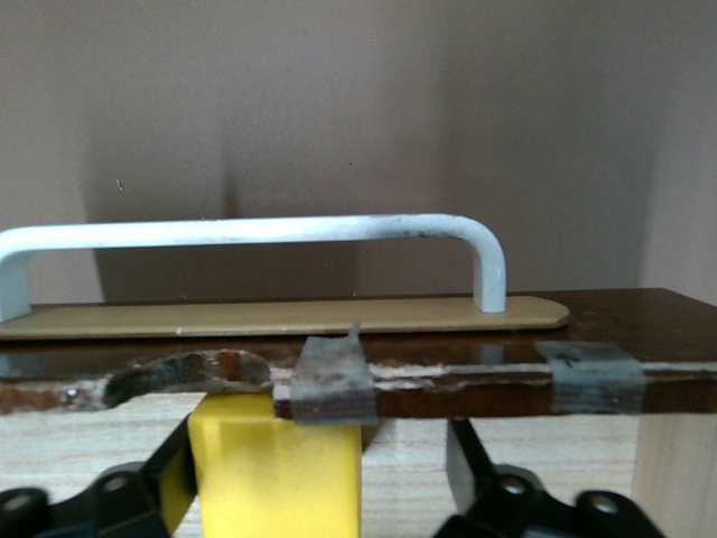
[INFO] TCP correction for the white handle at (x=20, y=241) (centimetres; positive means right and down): (-10, -7)
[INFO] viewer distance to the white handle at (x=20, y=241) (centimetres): 13
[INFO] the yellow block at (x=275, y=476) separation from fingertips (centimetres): 4
